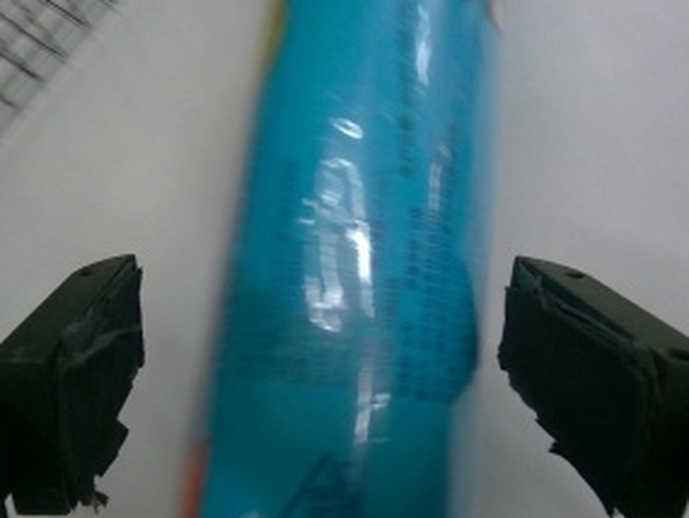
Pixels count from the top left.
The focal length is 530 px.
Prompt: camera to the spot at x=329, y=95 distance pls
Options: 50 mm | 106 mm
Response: 106 mm

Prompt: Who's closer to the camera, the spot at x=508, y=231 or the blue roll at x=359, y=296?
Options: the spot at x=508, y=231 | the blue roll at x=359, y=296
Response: the blue roll at x=359, y=296

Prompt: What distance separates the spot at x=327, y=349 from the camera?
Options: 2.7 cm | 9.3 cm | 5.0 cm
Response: 9.3 cm

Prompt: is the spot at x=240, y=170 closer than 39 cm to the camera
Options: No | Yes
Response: Yes

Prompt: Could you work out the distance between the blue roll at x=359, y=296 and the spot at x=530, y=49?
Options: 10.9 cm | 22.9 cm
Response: 10.9 cm

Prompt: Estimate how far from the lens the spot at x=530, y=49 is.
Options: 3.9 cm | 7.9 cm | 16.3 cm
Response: 16.3 cm

